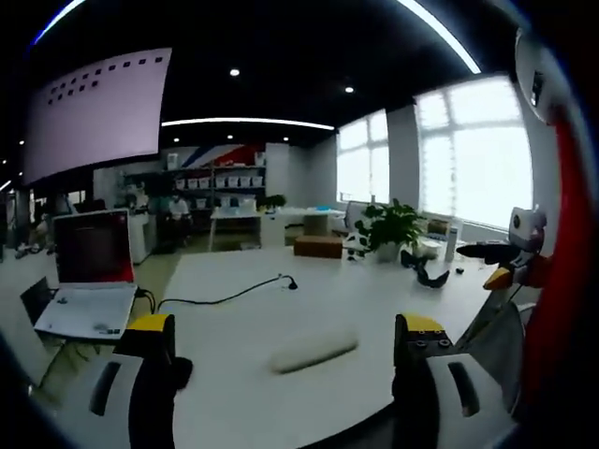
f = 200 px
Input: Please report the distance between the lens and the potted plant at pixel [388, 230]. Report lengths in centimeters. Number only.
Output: 105.2
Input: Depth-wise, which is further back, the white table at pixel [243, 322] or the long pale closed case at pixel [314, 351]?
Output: white table
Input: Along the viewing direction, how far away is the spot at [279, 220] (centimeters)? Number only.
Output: 334.8
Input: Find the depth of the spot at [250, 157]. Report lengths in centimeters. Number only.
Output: 582.6
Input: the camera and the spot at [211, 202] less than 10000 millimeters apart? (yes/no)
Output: yes
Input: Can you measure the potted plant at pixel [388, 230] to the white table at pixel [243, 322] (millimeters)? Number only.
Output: 908
